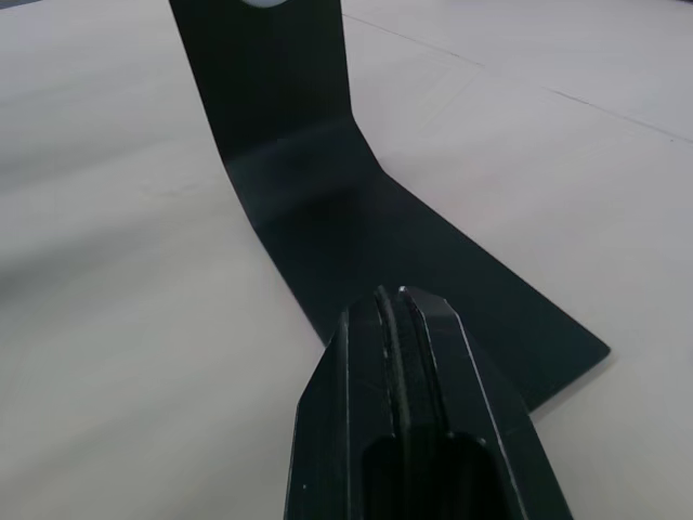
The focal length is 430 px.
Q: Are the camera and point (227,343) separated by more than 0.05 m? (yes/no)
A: yes
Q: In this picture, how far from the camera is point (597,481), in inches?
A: 3 in
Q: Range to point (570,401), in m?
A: 0.09 m
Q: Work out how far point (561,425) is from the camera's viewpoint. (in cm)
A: 9 cm
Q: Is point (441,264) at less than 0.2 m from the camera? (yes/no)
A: yes
